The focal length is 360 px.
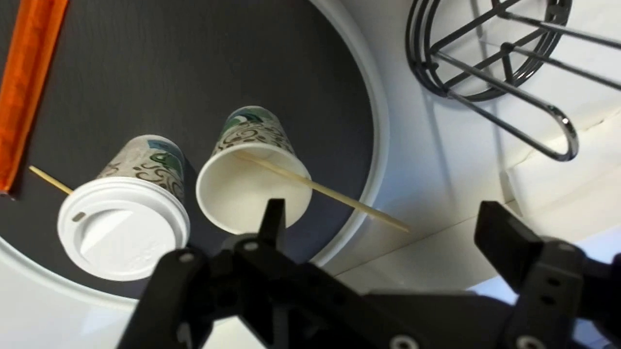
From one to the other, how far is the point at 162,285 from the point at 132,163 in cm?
22.4

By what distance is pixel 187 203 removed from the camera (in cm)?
40.7

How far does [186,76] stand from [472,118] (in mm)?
333

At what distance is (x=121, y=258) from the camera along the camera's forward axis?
0.28 metres

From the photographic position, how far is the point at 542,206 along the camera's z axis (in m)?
0.49

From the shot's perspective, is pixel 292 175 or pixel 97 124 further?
pixel 97 124

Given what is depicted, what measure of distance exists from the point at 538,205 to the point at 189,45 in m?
0.48

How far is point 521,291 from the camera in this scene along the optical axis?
0.09m

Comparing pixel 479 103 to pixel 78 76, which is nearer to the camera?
pixel 78 76

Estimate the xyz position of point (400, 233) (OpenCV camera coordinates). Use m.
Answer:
(0.130, 0.086, 0.530)

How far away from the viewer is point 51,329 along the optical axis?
502 millimetres

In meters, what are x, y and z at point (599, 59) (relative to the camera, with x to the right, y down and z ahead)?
(0.340, -0.139, 0.423)

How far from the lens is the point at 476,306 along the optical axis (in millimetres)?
92

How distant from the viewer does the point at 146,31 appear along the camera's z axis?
0.31 metres

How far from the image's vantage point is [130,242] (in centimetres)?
27.0

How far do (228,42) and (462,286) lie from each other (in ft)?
1.34

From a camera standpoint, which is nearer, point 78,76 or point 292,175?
point 292,175
